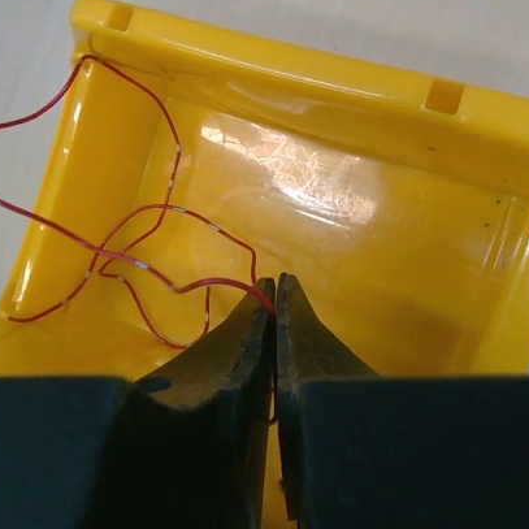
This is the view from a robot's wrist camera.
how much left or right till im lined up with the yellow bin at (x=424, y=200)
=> 2.1 inches to the right, more or less.
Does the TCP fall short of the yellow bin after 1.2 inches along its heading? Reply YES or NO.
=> YES
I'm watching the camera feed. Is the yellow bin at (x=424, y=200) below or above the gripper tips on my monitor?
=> In the picture, the yellow bin at (x=424, y=200) is above the gripper tips.
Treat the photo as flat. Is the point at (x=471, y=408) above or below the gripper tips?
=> In the photo, the point at (x=471, y=408) is below the gripper tips.
